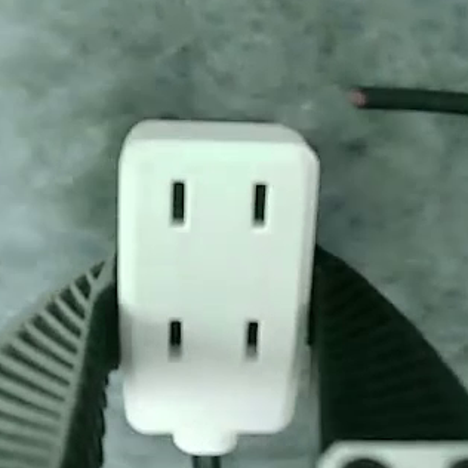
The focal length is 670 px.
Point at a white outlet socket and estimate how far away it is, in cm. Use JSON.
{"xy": [215, 267], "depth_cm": 10.2}
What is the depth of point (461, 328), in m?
0.127
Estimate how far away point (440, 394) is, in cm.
8.7
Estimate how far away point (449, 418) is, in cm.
8.3
